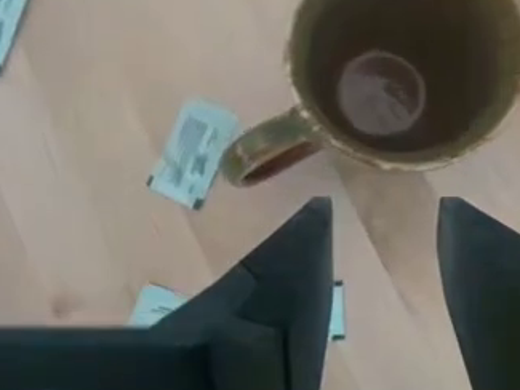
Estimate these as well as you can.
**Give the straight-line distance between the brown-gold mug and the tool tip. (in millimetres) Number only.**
200

